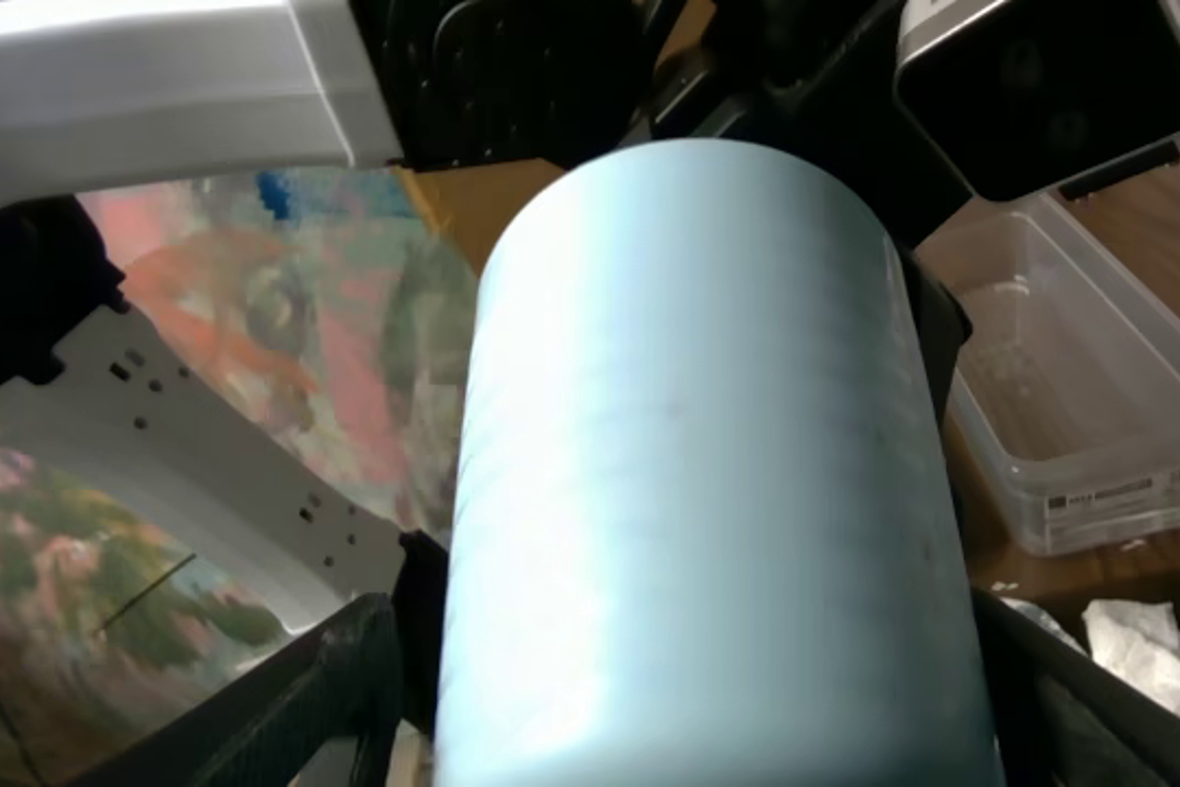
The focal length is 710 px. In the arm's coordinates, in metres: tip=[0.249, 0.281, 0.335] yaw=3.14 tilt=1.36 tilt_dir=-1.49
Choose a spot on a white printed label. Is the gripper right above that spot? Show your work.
White printed label: pixel (1148, 490)
Where the gripper would land: (676, 650)
Gap right in the picture ≈ 0.175 m
Gap up in the picture ≈ 0.230 m
Picture right, in the arm's axes = (cos(yaw), sin(yaw)) = (cos(3.14), sin(3.14)) = (-1.000, 0.002)
Picture up, in the arm's axes = (-sin(yaw), cos(yaw)) = (-0.002, -1.000)
Move = gap right × picture right + gap up × picture up = 0.175 × (-1.000, 0.002) + 0.230 × (-0.002, -1.000) = (-0.175, -0.230) m
New position = tip + move = (0.249, 0.281) + (-0.175, -0.230) = (0.074, 0.051) m
Distance to move = √((-0.175)² + (-0.230)²) = 0.289 m
Lined up (within 0.02 m)? 0.289 ≥ 0.02, so no
